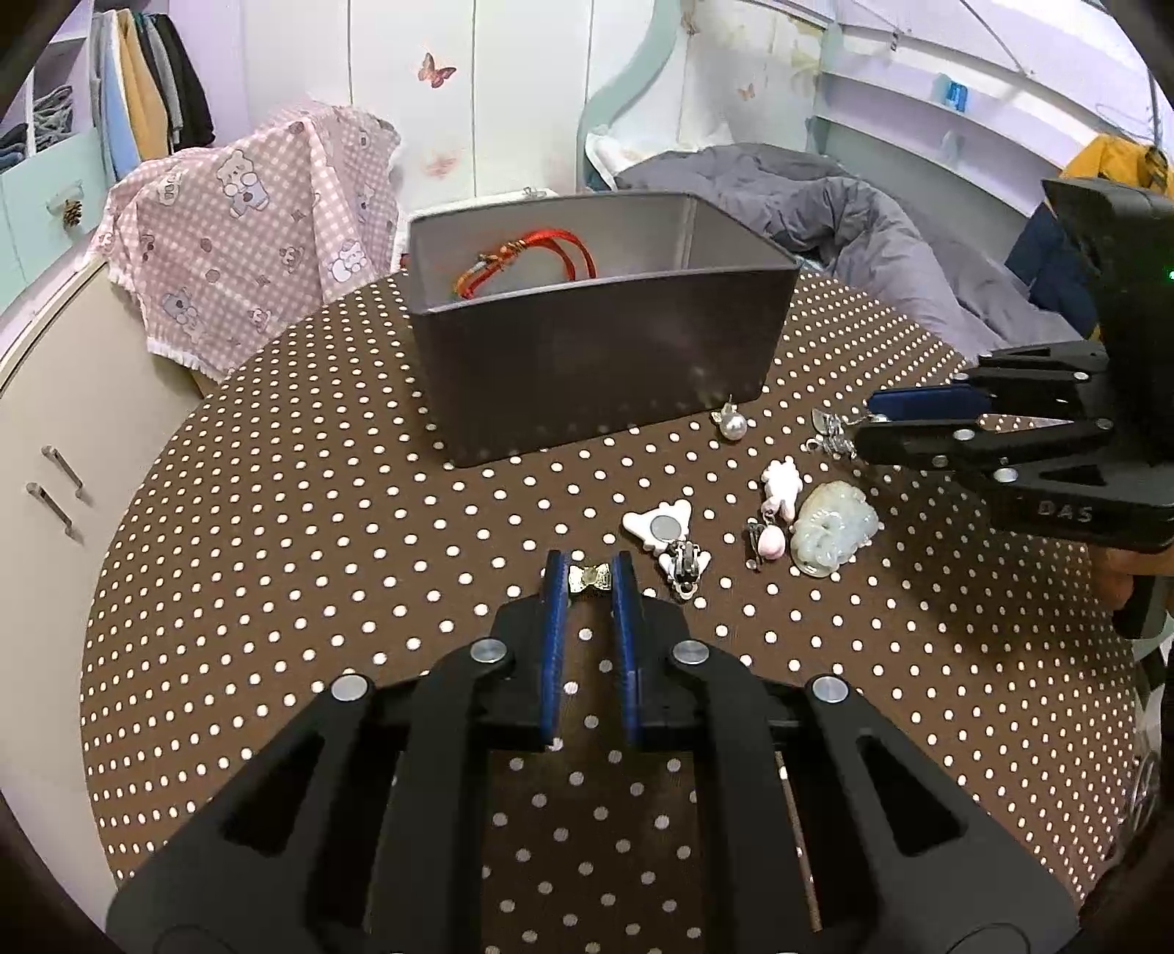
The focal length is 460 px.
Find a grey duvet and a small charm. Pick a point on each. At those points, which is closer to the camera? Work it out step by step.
Grey duvet: at (882, 246), depth ≈ 71.2 cm
Small charm: at (682, 561), depth ≈ 13.4 cm
Compare the depths: 13.4 < 71.2
Closer to the camera: small charm
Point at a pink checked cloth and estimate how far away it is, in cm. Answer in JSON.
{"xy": [238, 240], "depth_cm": 57.2}
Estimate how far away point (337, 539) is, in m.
0.143
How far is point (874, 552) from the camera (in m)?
0.145
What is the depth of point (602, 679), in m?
0.117
